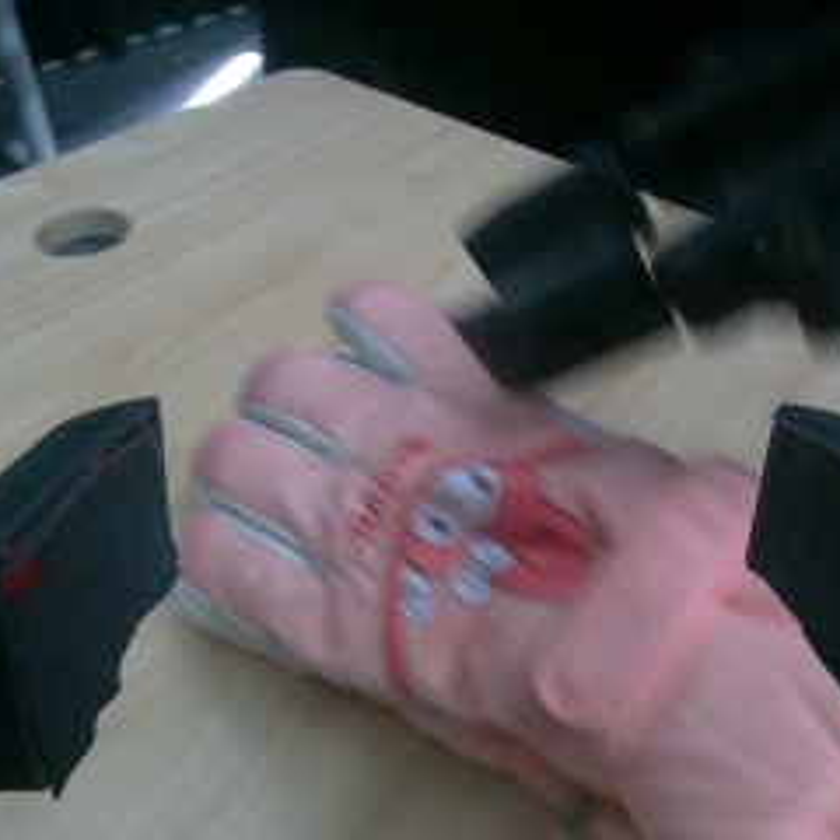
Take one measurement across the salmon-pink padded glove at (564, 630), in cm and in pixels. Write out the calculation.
True span ≈ 9.6 cm
Endpoints: (495, 765), (659, 448)
Span in pixels = sqrt((659 - 495)^2 + (765 - 448)^2) = 357 px
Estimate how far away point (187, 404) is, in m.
0.321
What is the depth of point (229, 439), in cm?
22.6
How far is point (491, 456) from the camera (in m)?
0.188
